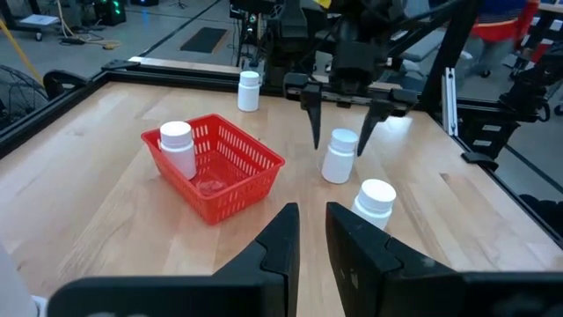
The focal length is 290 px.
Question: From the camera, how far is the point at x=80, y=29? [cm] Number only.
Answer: 348

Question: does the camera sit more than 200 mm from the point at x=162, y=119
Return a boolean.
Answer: true

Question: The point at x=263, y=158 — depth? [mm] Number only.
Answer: 365

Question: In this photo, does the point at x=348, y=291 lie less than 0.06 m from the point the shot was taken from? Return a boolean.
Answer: false

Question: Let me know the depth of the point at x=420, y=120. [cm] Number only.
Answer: 63

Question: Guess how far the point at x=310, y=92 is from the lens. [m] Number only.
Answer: 0.38

